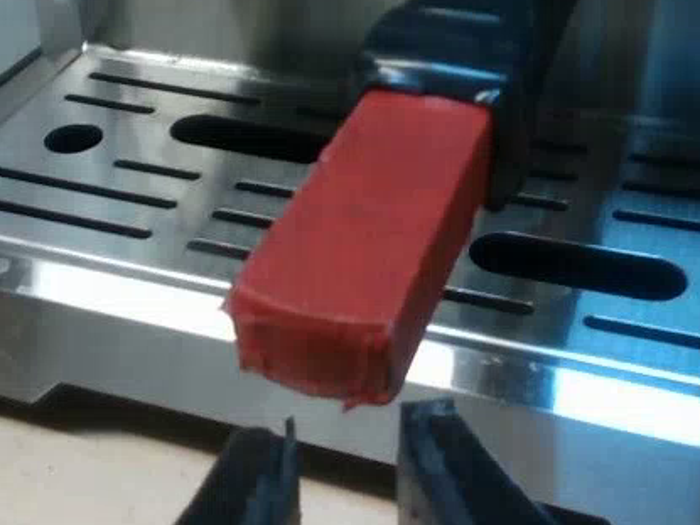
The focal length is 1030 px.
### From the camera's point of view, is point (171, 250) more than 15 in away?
no

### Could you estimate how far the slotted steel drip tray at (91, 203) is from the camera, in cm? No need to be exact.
30

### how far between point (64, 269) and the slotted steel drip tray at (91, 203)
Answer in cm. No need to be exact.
3

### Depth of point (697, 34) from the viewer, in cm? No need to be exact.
31

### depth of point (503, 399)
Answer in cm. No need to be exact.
24

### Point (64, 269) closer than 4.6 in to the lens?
no

